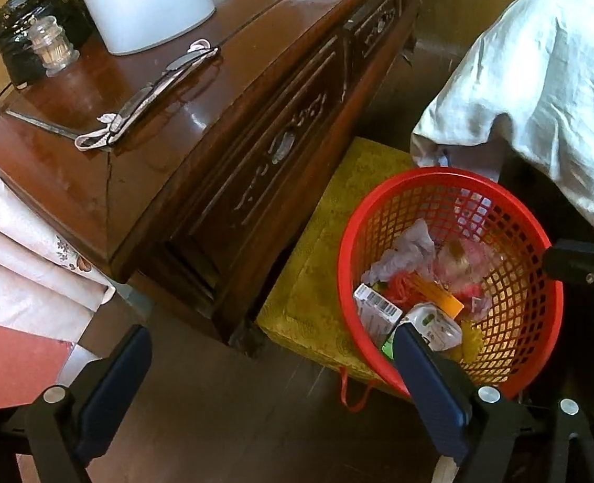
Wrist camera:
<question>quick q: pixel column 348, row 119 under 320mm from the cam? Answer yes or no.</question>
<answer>no</answer>
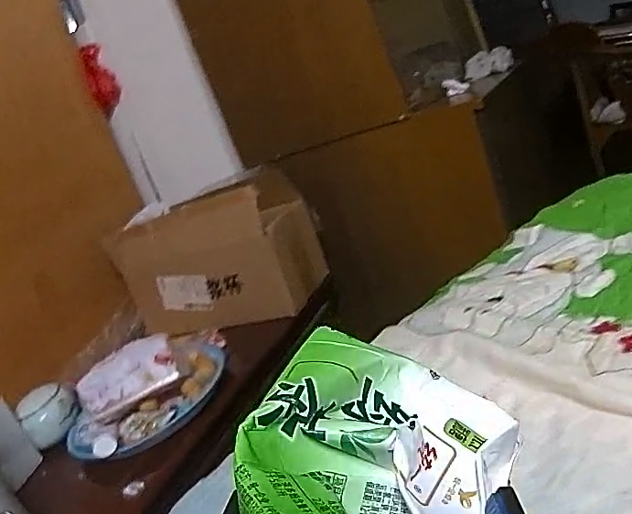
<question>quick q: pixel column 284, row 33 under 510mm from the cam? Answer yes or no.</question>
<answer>no</answer>
